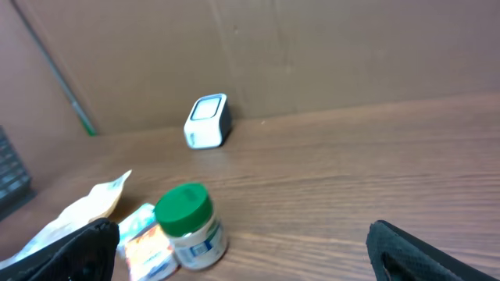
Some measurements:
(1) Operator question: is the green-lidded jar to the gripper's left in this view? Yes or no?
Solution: Yes.
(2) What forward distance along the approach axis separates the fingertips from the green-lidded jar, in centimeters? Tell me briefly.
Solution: The green-lidded jar: 13.5 centimeters.
